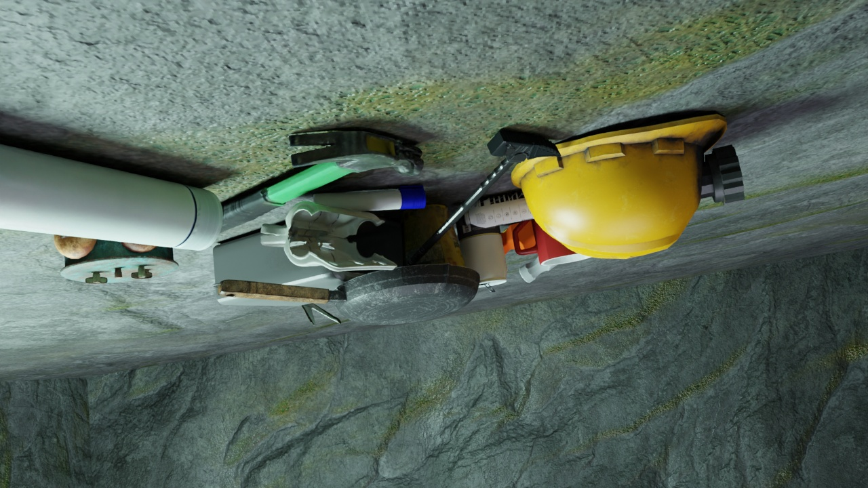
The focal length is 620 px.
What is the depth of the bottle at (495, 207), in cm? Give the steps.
Opposite edges: (464, 217), (526, 204)
True span ≈ 8.9 cm
Span in the image = √((526 - 464)² + (217 - 204)²) = 63 px
Distance = focal length · true span / span in the image = 620 · 8.9 / 63 = 87.6 cm
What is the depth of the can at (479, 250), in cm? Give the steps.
Opposite edges: (465, 217), (480, 287)
True span ≈ 10.5 cm
Span in the image = √((480 - 465)² + (287 - 217)²) = 72 px
Distance = focal length · true span / span in the image = 620 · 10.5 / 72 = 90.4 cm
